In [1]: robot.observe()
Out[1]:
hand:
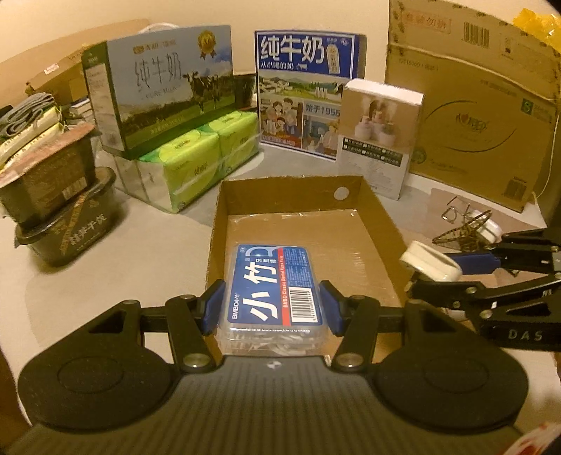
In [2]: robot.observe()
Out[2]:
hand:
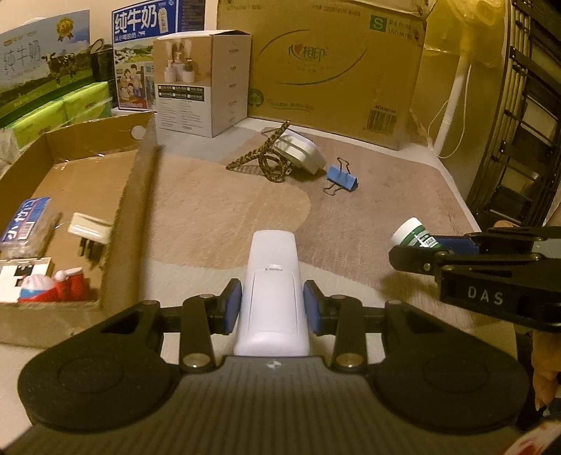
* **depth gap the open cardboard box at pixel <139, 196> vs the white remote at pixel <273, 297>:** 11.5cm
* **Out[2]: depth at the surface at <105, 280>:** 12.5cm
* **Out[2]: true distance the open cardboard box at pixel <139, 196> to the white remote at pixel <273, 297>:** 18.8cm
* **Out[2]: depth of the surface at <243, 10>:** 36.8cm
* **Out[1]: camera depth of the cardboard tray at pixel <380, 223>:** 32.2cm
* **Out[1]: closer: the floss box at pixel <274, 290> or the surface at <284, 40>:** the floss box at pixel <274, 290>
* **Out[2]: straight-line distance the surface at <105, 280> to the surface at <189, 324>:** 8.4cm
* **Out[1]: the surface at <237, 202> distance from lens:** 37.6cm
